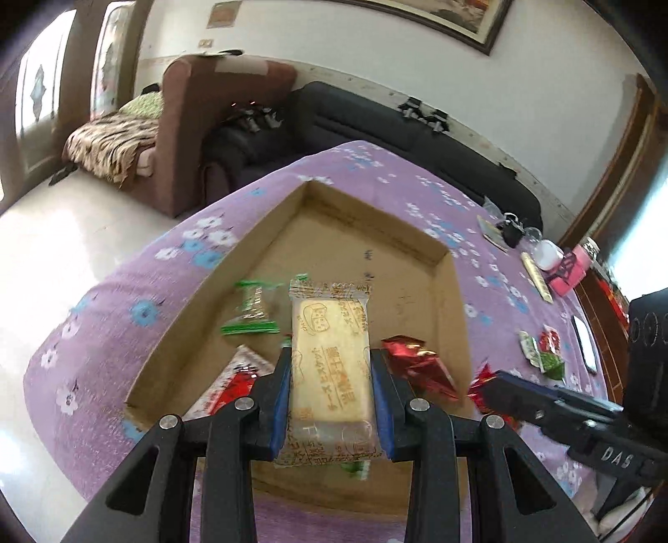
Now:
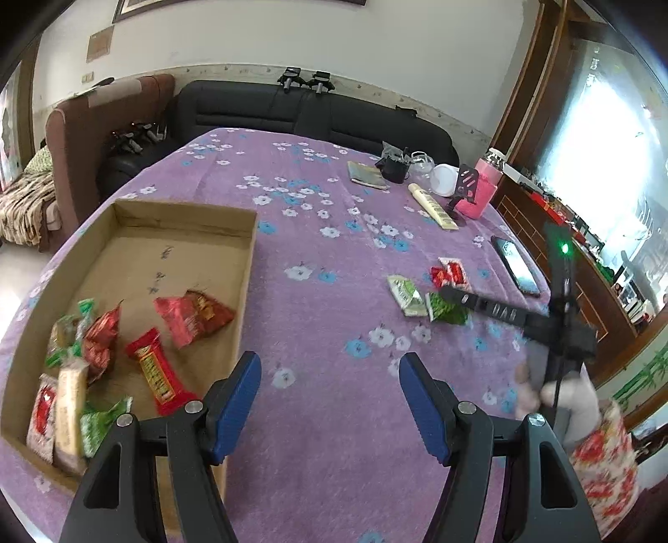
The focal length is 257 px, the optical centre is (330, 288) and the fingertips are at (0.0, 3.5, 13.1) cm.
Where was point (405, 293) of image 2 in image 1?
[531, 347]
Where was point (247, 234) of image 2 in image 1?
[431, 263]
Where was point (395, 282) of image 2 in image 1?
[525, 337]
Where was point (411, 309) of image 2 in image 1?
[533, 360]
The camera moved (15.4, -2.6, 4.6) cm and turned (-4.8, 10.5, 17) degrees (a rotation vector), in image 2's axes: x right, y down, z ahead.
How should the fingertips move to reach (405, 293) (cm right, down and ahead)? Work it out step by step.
Match in image 1: (531, 347)
Lens distortion: too large to triangulate
Estimated depth ≈ 28.0 cm
Right of the camera ≈ 8.4 cm
Down from the camera ≈ 0.6 cm
Offset = (right, down, depth) − fingertips = (8.4, 0.6, 28.0) − (0.0, 3.5, 13.1) = (8.4, -2.9, 14.9) cm
Between the fingers? no
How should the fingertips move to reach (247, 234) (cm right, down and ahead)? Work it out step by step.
Match in image 1: (431, 263)
Lens distortion: too large to triangulate
Estimated depth ≈ 28.5 cm
Right of the camera ≈ -9.6 cm
Down from the camera ≈ -6.2 cm
Offset = (right, down, depth) − fingertips = (-9.6, -6.2, 28.5) − (0.0, 3.5, 13.1) = (-9.6, -9.7, 15.4) cm
Between the fingers? no
